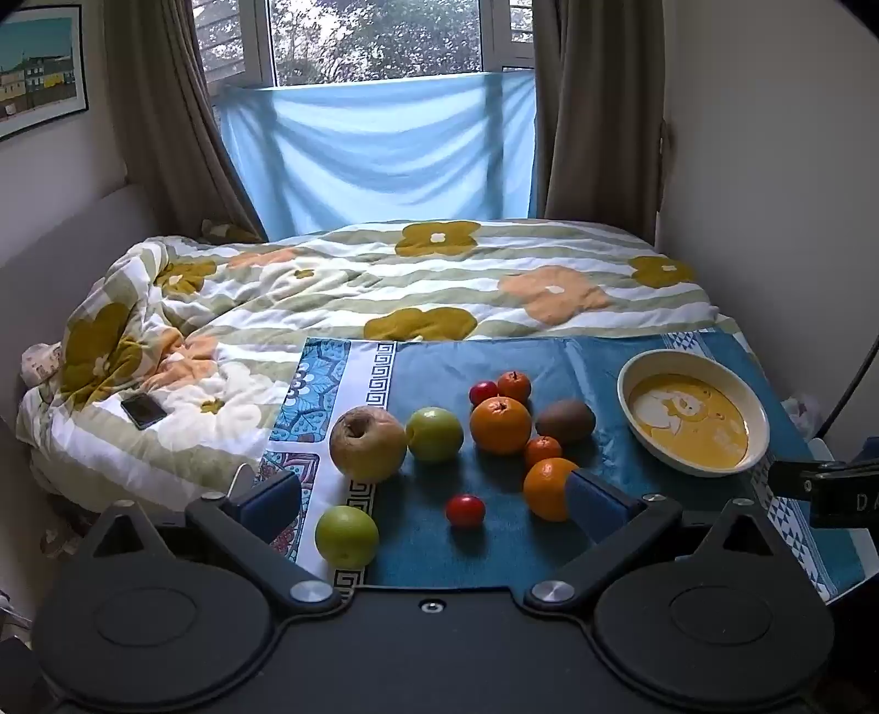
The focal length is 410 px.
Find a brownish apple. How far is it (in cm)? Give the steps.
Position in the image: (367, 442)
Edges: (340, 417), (395, 472)
Size in the image = sqrt((395 - 340)^2 + (472 - 417)^2) = 78 px
Real size: about 7.2 cm
Distance = focal length * real size / size in the image = 410 * 7.2 / 78 = 37.8 cm
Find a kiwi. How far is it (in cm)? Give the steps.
Position in the image: (566, 420)
Edges: (558, 401), (571, 442)
Size in the image = sqrt((571 - 558)^2 + (442 - 401)^2) = 43 px
Real size: about 4.4 cm
Distance = focal length * real size / size in the image = 410 * 4.4 / 43 = 42.0 cm
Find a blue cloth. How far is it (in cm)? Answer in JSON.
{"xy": [322, 157], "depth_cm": 149.1}
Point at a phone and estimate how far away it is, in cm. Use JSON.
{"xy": [142, 407], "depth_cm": 76.3}
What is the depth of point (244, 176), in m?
1.503
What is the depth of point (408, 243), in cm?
129.9
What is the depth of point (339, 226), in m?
1.685
